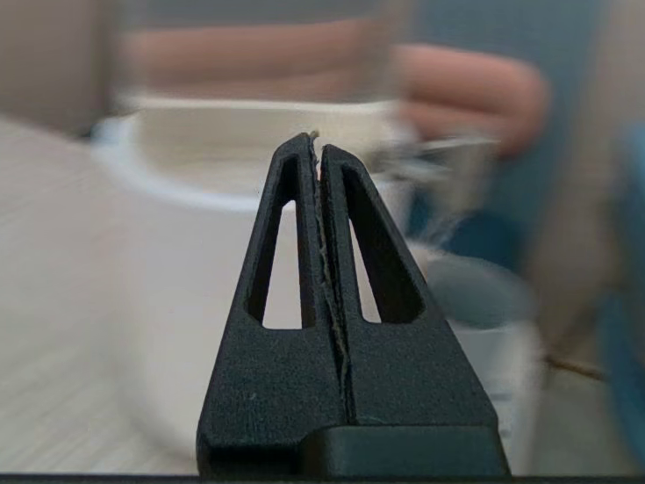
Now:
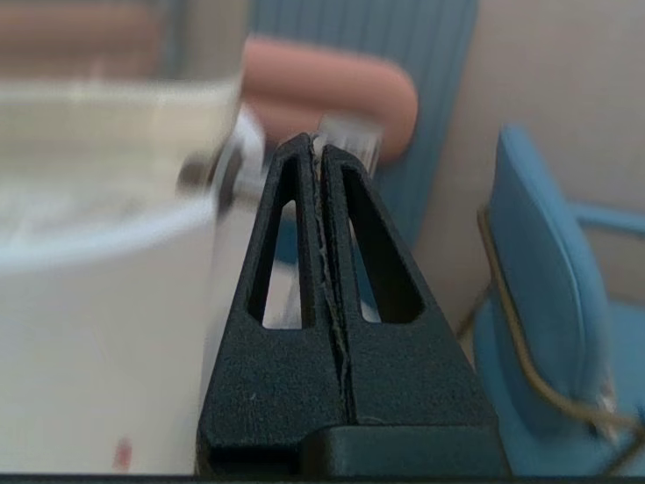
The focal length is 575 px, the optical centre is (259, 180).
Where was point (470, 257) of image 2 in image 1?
[597, 253]
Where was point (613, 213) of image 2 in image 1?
out of view
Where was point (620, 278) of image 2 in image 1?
out of view
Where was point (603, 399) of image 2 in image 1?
out of view
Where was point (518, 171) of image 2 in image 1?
[643, 167]
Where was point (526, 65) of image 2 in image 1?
out of view
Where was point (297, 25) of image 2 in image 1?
[425, 27]
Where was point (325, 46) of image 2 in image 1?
[452, 47]
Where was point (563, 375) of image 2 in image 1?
out of view
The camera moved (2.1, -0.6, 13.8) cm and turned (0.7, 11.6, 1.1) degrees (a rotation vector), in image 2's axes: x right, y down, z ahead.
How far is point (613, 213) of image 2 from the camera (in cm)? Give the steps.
Same point in image 1: out of view, so can't triangulate
Estimated depth ≈ 116.3 cm
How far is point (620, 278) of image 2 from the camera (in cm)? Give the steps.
Same point in image 1: out of view, so can't triangulate
Estimated depth ≈ 121.6 cm
